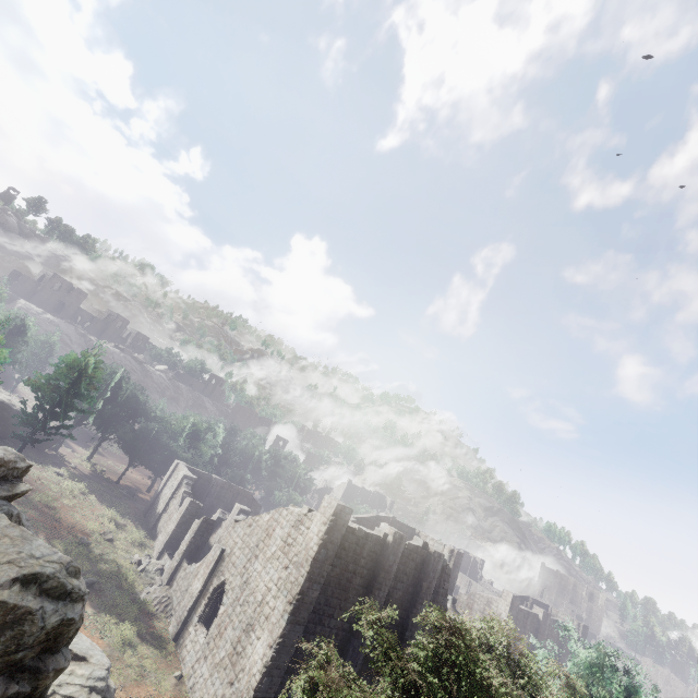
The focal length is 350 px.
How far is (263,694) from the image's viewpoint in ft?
54.4

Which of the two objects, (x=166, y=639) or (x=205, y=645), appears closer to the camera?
(x=205, y=645)

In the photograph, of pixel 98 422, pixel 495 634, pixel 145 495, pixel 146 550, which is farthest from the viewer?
pixel 145 495

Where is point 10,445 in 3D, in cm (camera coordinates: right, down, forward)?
(-3317, 945, 3419)

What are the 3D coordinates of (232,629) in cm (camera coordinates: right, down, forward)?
(-665, 1608, 1998)

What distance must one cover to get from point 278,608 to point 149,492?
133 feet

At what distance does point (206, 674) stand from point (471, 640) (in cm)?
1742

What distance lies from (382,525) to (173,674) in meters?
14.7

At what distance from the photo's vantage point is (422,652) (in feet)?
35.7

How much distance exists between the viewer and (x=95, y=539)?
2822 centimetres

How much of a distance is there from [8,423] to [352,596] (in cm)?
3749

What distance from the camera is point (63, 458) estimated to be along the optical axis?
39781 mm

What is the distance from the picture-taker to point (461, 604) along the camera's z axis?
43.1m

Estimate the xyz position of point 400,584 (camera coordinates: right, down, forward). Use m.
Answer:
(3.29, 14.93, 22.17)

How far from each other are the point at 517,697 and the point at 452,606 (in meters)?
21.0

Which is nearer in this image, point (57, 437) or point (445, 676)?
point (445, 676)

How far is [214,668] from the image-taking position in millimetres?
19359

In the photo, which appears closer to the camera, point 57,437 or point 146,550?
point 146,550

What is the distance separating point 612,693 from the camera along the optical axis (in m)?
18.6

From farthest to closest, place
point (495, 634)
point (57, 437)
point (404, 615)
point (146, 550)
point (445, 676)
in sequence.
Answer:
point (57, 437)
point (146, 550)
point (404, 615)
point (495, 634)
point (445, 676)

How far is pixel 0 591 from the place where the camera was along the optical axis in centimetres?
564

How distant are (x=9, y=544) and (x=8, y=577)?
1089 millimetres

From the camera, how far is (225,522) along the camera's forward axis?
36.5 m
